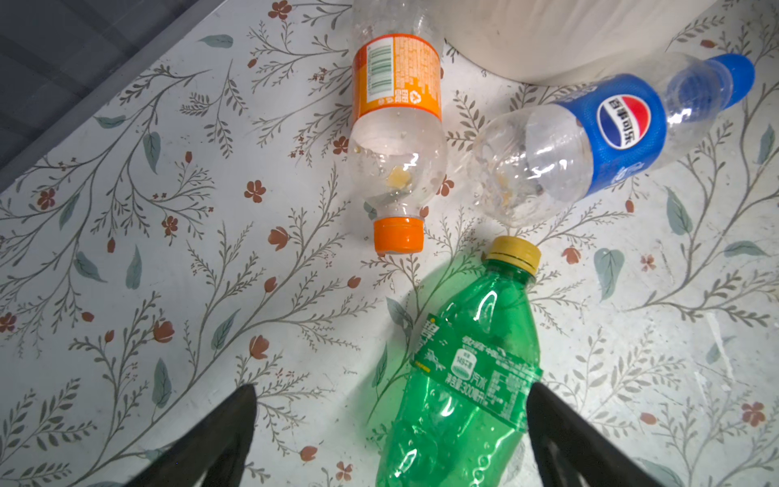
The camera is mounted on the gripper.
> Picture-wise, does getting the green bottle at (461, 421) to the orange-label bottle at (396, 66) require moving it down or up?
up
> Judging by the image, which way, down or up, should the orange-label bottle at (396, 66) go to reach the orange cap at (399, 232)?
down
